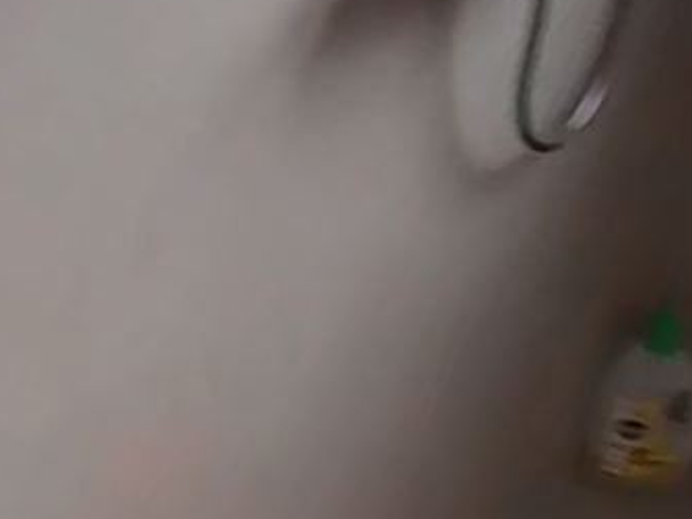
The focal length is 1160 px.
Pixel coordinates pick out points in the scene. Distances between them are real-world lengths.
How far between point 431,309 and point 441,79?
37.7cm

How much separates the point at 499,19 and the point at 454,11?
40 mm

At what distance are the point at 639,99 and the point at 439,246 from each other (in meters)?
0.335

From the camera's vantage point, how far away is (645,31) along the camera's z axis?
4.127 ft

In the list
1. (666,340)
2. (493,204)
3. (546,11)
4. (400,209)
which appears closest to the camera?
(546,11)

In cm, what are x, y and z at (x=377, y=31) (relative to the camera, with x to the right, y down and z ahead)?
(2.9, -20.2, 102.5)

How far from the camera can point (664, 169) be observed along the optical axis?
1.542 metres

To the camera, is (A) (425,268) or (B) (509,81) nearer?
(B) (509,81)

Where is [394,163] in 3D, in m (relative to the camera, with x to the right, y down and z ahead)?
(0.046, -0.092, 1.109)

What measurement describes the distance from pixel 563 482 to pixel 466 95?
87.5cm

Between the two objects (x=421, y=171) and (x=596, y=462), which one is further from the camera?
(x=596, y=462)

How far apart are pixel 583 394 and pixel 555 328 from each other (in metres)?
0.175

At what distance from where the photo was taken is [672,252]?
5.490 feet

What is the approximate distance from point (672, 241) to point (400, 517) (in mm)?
546

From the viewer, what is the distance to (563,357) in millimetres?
1697

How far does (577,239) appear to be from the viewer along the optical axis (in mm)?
1554

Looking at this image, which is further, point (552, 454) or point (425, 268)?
point (552, 454)

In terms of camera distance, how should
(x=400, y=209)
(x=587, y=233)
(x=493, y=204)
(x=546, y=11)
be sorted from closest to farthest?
(x=546, y=11) < (x=400, y=209) < (x=493, y=204) < (x=587, y=233)

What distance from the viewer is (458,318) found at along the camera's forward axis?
1.423 meters

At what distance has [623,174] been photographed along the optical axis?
4.941 feet

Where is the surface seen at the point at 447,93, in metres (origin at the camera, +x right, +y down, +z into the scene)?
(0.093, -0.151, 1.055)

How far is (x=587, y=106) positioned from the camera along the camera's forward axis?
4.307ft

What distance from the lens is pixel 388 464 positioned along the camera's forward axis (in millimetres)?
1450
